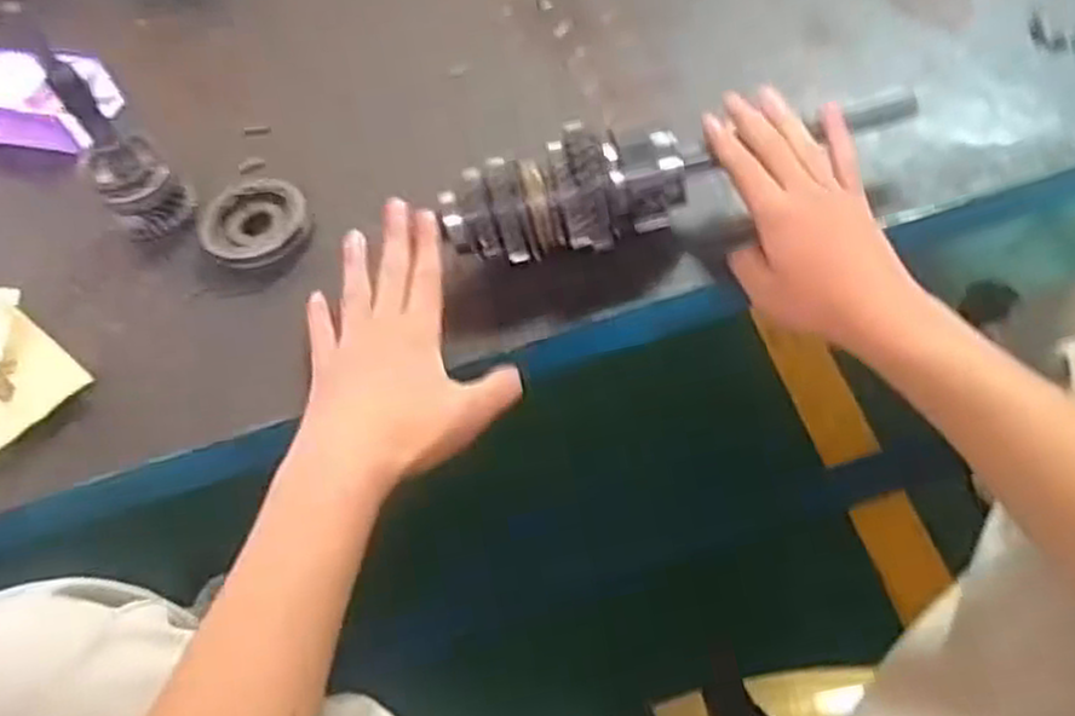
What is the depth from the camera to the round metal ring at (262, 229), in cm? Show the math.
Edges: (197, 225), (313, 224)
Physical span across the line of sight ≈ 7.8 cm
Span in the image = √((313 − 197)² + (225 − 224)²) = 116 px
Focal length ≈ 910 px
Depth = focal length × physical span ÷ span in the image = 910 × 7.8 ÷ 116 = 61.2 cm
